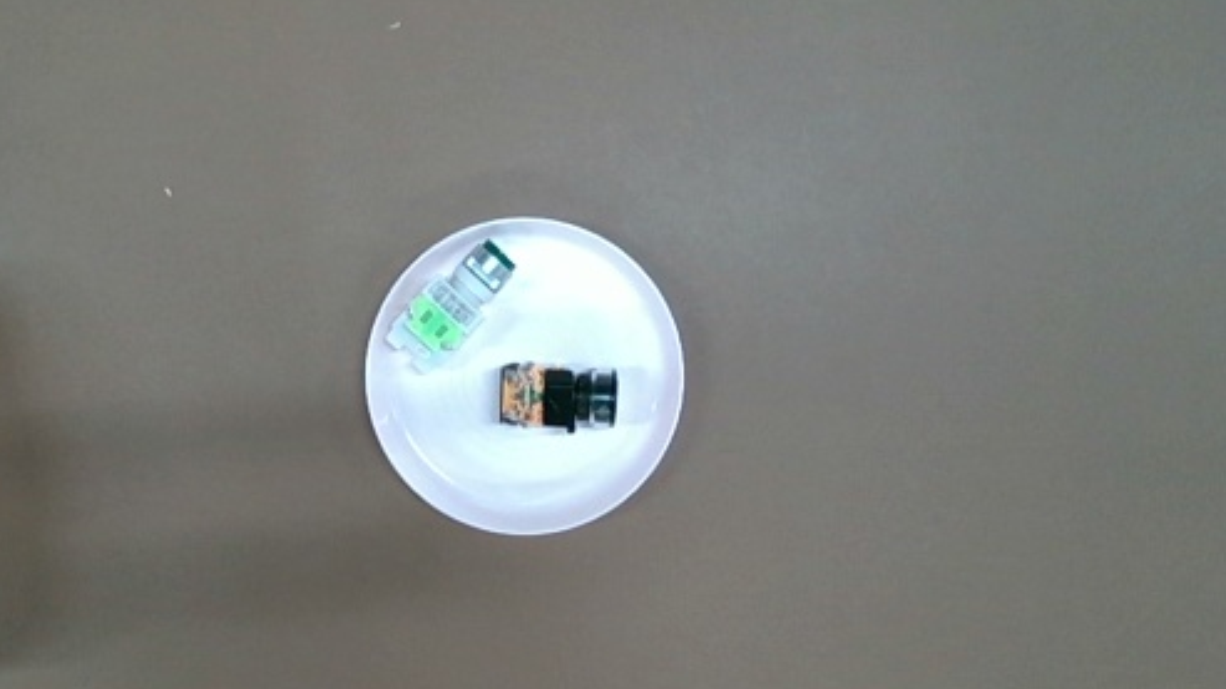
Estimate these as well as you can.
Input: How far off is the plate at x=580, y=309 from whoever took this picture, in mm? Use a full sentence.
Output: The distance between the lens and the plate at x=580, y=309 is 568 millimetres.
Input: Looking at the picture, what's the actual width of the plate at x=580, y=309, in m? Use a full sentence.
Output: Side to side, the width of the plate at x=580, y=309 is about 0.185 metres.
